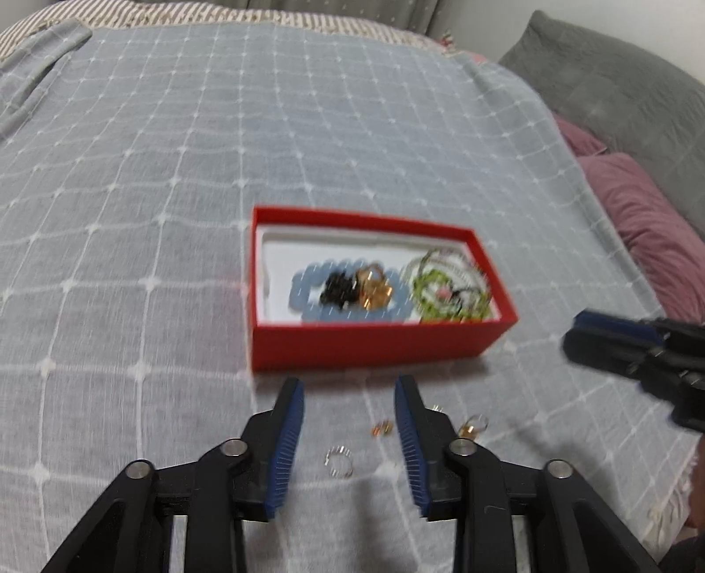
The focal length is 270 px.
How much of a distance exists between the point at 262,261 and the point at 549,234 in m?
0.456

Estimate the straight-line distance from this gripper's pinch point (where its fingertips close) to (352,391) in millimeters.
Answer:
80

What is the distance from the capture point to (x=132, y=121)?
0.356m

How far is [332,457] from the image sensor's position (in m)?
0.172

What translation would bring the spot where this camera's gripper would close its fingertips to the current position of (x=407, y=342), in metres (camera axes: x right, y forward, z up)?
(0.034, 0.068, 0.006)

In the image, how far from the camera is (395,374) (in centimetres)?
22.3

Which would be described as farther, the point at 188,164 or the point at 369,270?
the point at 188,164

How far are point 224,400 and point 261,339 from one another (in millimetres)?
51

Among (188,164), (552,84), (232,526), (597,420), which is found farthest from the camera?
(552,84)

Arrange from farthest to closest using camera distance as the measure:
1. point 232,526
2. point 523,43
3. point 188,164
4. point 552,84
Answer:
point 523,43, point 552,84, point 188,164, point 232,526

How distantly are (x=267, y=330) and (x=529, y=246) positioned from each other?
0.389m

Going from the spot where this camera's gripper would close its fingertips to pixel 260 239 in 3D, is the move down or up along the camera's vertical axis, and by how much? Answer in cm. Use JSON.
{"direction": "up", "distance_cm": 7.2}

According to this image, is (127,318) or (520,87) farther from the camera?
(520,87)

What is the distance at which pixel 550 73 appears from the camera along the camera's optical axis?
949mm

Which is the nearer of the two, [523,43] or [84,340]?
[84,340]

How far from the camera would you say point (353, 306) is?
0.197 m

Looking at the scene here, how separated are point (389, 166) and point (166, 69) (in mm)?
540

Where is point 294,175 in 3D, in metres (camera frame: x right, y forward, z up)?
(-0.066, 0.342, 0.135)

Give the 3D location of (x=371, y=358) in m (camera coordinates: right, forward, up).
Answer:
(0.012, 0.209, -0.041)

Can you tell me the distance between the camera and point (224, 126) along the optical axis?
1.291 feet

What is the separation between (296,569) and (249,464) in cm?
10.8

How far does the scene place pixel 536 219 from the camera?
466 mm

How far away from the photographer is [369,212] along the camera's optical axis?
13.28 inches

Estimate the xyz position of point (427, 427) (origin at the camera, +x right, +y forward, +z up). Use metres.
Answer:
(0.022, 0.089, -0.039)

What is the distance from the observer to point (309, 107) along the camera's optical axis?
51.6cm

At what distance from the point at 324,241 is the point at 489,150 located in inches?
22.46

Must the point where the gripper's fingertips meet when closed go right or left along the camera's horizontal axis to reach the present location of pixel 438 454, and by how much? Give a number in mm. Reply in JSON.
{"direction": "right", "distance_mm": 23}
